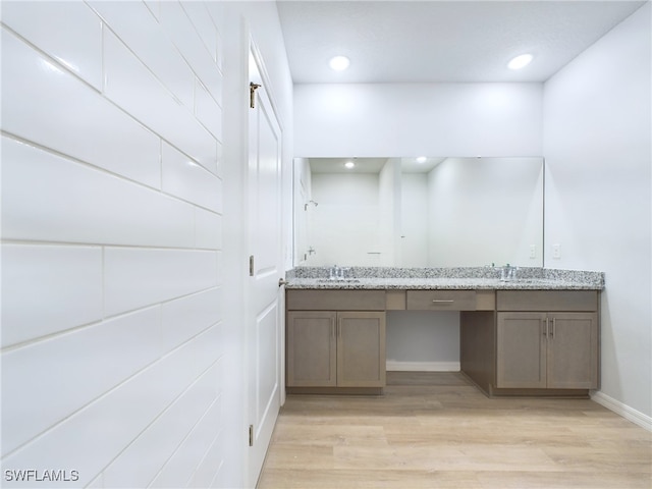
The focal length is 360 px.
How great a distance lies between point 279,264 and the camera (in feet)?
7.52

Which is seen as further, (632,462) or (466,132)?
(466,132)

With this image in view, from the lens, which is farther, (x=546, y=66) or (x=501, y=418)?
(x=546, y=66)

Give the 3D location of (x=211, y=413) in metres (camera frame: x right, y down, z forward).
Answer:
(-0.32, 0.48, 1.02)

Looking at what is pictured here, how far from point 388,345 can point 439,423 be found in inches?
41.2

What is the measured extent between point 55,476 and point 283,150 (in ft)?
7.55

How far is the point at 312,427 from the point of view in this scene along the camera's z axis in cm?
216

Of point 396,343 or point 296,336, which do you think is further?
point 396,343

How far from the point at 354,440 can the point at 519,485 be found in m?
0.81

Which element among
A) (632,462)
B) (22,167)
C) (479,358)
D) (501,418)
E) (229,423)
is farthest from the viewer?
(479,358)

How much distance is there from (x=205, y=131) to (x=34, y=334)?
69 cm

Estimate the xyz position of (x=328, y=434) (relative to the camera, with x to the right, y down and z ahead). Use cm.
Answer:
(1, 110, 207)

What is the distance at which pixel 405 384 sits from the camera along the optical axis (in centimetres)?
291

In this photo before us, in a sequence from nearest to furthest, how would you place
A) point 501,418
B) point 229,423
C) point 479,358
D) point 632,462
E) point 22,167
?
point 22,167 < point 229,423 < point 632,462 < point 501,418 < point 479,358

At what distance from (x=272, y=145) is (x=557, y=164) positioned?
2402 millimetres

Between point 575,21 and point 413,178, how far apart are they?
1.48 m

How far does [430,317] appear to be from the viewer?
10.6 feet

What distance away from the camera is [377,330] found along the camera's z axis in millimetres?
2613

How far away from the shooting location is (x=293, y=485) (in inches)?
63.6

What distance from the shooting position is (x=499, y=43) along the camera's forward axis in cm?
257

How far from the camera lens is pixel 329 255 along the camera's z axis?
3.14 meters

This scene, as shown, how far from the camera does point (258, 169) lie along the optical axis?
158cm

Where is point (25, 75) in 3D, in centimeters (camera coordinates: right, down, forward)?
(-32, -18, 38)
